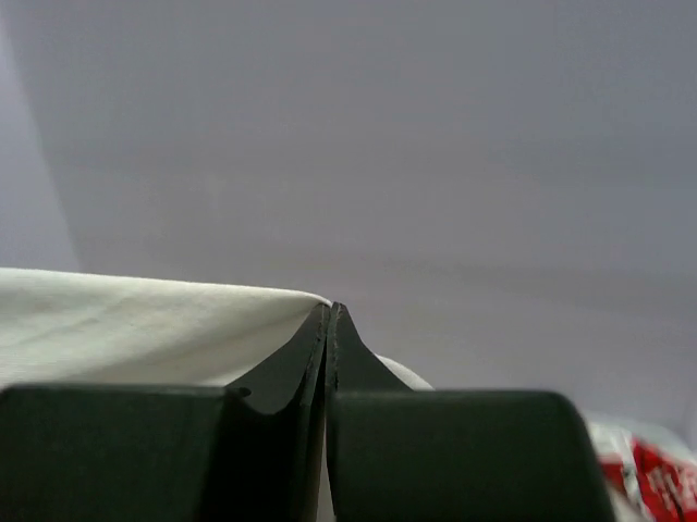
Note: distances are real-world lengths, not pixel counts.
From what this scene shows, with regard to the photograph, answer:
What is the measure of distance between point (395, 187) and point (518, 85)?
0.144 meters

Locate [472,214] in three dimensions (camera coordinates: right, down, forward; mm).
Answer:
(125, -54, 432)

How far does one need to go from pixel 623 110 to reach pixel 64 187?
616mm

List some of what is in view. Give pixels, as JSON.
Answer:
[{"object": "red-printed tee", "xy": [653, 469]}]

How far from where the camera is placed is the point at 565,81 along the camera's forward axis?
1.179ft

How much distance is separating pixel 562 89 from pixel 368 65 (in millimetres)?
171

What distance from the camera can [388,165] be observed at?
429 mm

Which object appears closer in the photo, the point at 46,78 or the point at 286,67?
the point at 286,67

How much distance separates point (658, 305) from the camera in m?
0.432

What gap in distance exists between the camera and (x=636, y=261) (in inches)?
16.35

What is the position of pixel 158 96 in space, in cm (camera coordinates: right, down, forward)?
(-20.2, -18.2, 44.9)

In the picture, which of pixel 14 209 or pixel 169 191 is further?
pixel 14 209

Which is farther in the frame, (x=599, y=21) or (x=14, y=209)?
(x=14, y=209)

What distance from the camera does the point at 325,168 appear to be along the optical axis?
0.445m

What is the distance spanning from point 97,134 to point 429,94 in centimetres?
37.4

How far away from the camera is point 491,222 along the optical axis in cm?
43.0

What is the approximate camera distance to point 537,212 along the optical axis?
41.5 cm

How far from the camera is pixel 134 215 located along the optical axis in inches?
20.84
